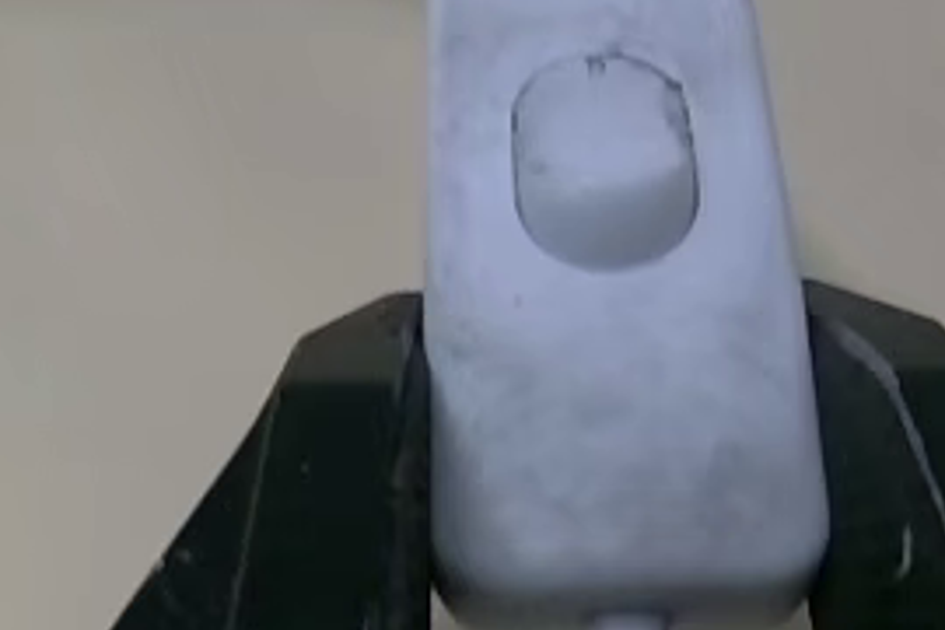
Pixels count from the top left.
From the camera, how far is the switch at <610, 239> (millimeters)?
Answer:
~87 millimeters.
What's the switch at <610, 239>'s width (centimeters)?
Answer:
~1.1 centimeters.
